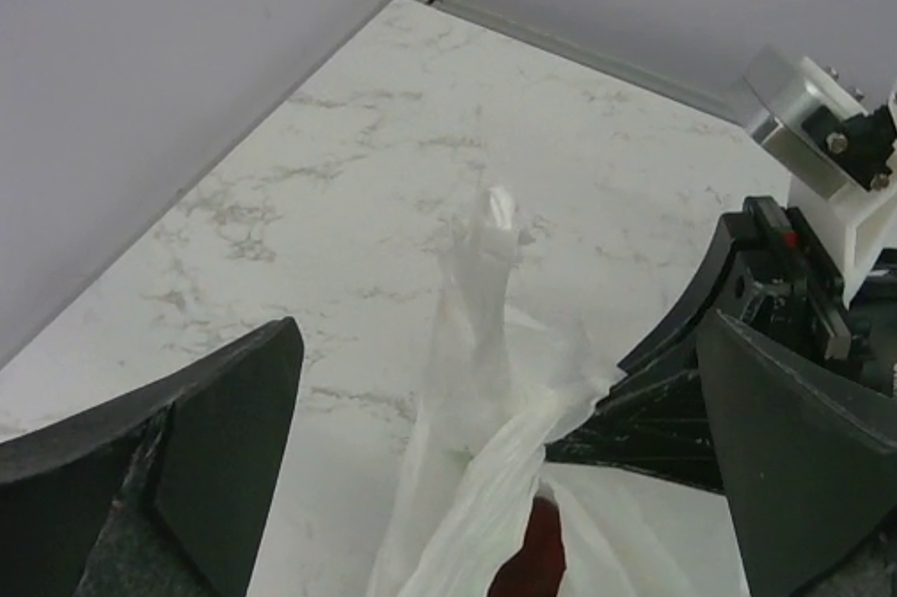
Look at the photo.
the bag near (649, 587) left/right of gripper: right
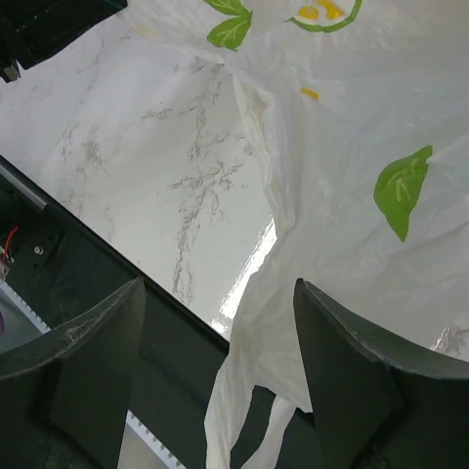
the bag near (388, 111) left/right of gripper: right
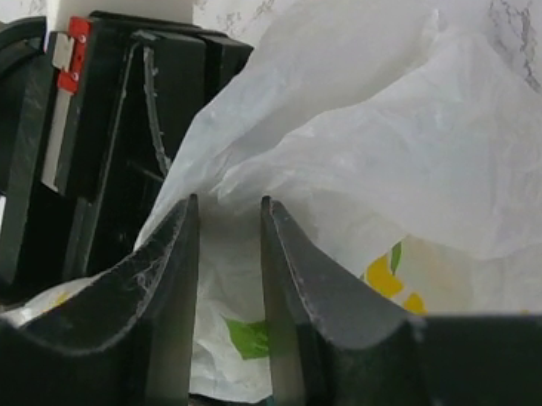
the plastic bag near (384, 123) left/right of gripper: right
